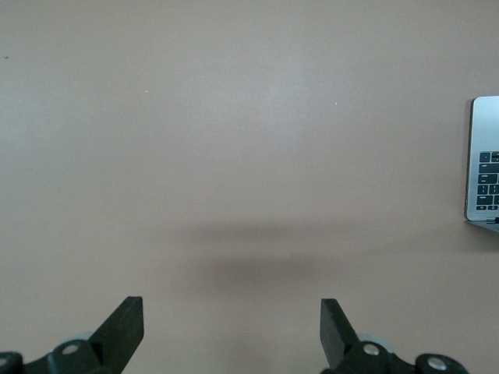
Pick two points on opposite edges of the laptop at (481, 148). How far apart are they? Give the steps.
Physical size ≈ 22.0 cm
Endpoints: (481, 97), (481, 226)
Size in pixels = 226 − 97 = 129 px
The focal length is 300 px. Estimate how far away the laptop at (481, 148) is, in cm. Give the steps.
Depth = focal length × physical size / size in pixels = 300 × 22.0 / 129 = 51.2 cm
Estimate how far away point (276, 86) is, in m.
0.515
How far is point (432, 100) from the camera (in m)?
0.505
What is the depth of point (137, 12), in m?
0.510
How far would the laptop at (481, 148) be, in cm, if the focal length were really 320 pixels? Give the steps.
Depth = focal length × physical size / size in pixels = 320 × 22.0 / 129 = 54.6 cm
